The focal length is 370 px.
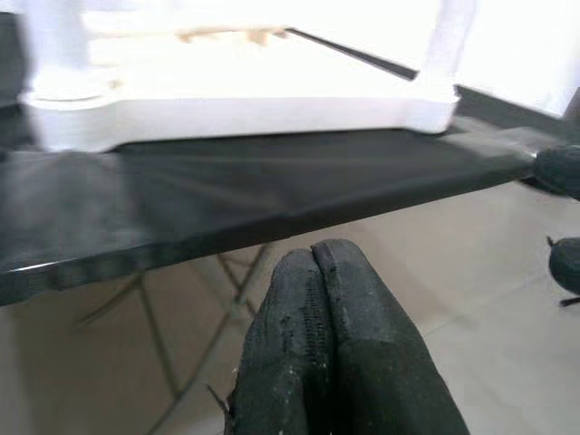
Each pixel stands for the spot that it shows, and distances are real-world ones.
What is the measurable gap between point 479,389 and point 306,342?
1.092m

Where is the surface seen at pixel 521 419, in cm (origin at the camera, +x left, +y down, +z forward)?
(-56.0, 49.7, 88.1)

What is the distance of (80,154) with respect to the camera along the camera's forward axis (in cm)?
23.0

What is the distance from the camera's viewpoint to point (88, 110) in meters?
0.224

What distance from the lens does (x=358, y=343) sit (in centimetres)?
6.1

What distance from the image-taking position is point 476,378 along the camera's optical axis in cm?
97.1

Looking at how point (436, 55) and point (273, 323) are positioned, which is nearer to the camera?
point (273, 323)

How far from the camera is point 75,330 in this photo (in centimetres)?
90.4

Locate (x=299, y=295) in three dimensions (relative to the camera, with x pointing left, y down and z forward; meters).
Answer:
(-0.001, 0.015, 0.070)

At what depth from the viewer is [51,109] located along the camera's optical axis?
8.55 inches

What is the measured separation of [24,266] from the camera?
0.492 ft

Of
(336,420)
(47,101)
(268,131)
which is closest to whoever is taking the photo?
(336,420)

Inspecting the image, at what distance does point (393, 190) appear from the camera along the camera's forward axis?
24.9cm

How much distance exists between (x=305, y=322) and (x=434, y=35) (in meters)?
0.369

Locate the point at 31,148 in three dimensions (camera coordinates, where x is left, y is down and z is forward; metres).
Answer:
(0.165, -0.043, 0.229)

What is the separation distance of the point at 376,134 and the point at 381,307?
295mm

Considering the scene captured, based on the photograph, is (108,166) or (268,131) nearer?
(108,166)

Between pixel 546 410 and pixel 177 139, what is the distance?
44.01 inches

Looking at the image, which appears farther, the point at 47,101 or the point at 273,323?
the point at 47,101

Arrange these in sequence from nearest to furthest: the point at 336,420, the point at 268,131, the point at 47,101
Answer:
1. the point at 336,420
2. the point at 47,101
3. the point at 268,131

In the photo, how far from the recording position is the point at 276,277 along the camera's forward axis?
80 mm
